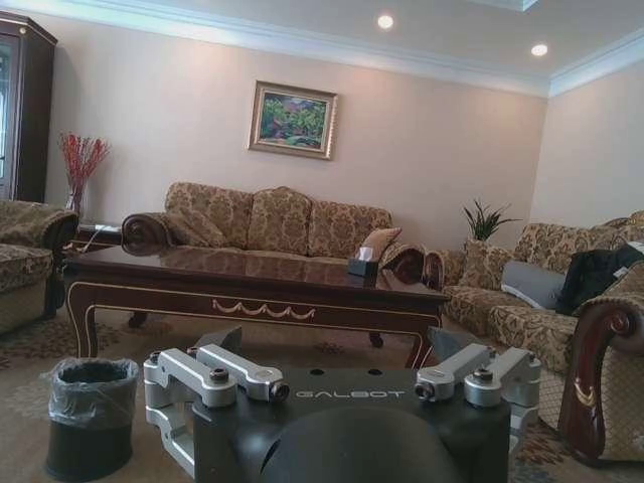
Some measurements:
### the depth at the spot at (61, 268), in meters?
2.36

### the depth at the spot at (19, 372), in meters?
1.67

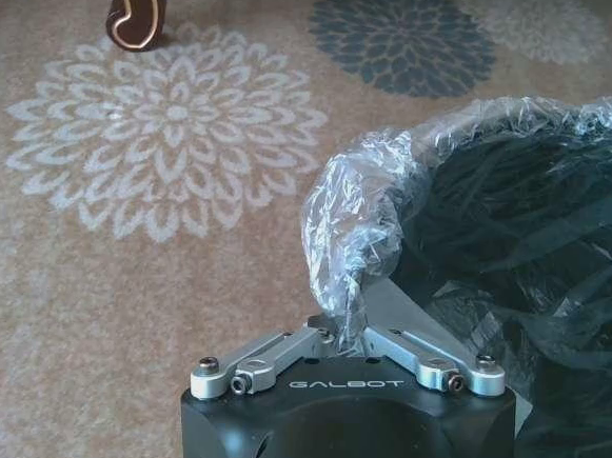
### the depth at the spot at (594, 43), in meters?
0.89

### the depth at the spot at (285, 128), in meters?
0.65

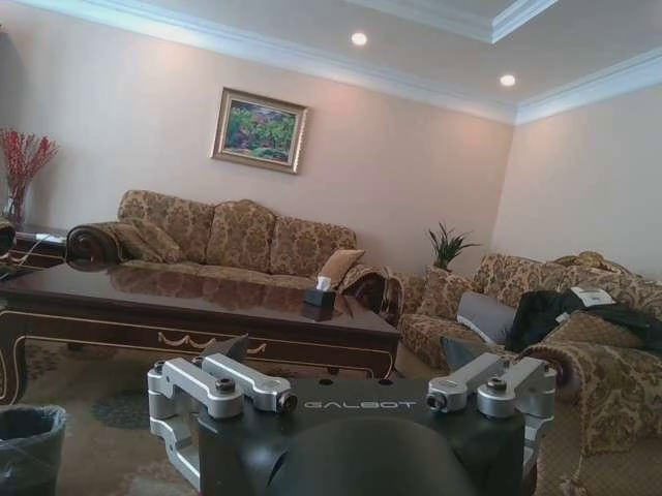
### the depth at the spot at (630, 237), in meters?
2.84

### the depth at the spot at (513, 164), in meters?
4.23

